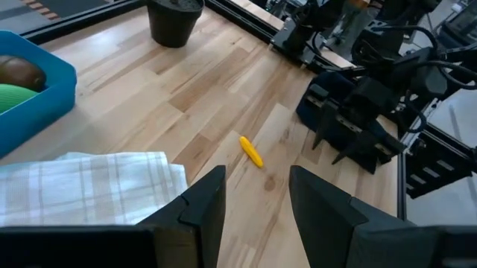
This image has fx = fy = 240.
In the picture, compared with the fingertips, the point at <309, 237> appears lower.
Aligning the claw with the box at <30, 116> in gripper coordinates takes 27.6 centimeters left and 2.5 centimeters down.
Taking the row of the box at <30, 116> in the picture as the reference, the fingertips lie below it.
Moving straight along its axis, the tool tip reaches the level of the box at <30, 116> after 19.6 centimeters.
